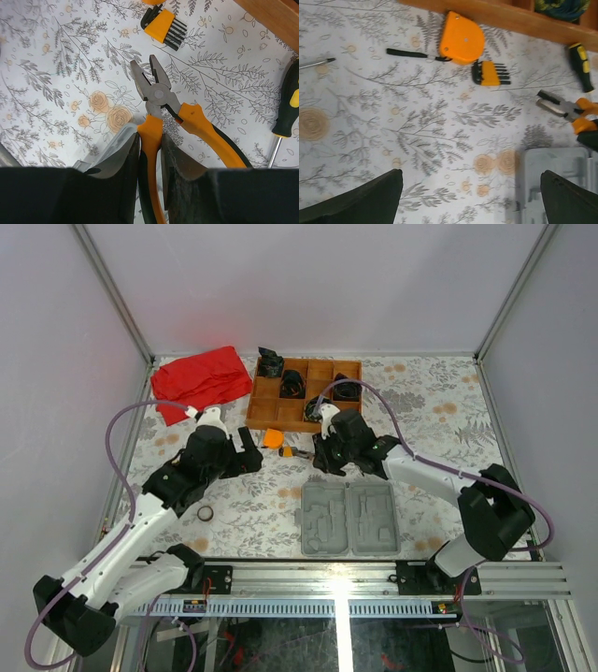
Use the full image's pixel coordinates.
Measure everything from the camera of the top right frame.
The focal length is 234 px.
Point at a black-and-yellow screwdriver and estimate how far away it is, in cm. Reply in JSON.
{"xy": [580, 64], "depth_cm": 37.6}
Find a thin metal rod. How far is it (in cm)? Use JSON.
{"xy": [308, 64], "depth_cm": 26.0}
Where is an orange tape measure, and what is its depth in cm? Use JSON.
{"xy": [461, 39], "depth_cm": 30.5}
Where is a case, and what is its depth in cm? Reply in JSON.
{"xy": [536, 214], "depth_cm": 35.8}
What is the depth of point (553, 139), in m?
0.381
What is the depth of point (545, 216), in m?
0.363
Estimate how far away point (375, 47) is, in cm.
28.8
